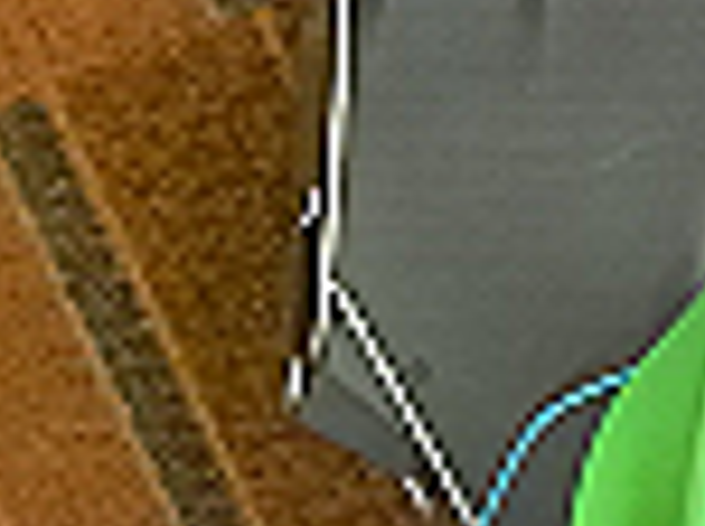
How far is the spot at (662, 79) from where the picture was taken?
16 in or so.
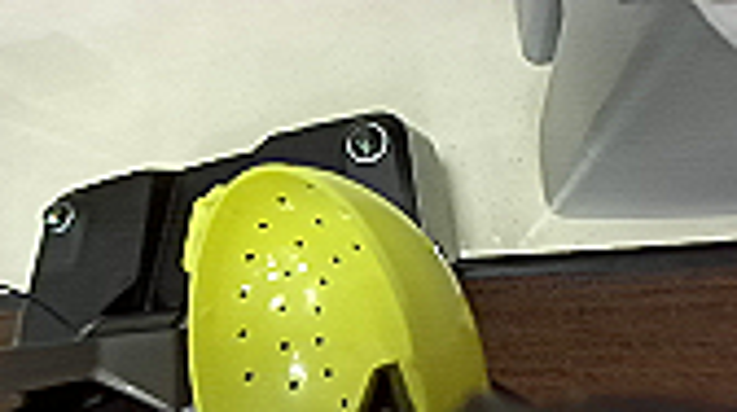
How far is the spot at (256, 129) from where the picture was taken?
37 in or so.
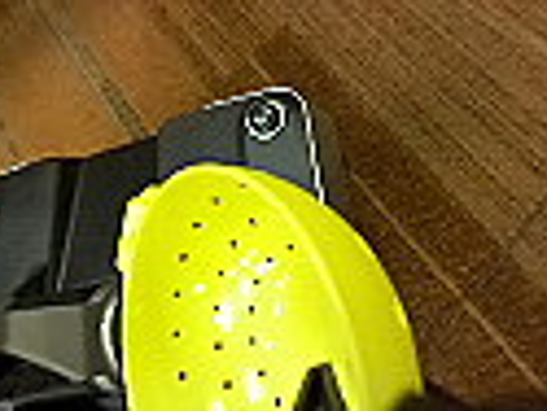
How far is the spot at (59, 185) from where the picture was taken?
25 in or so.
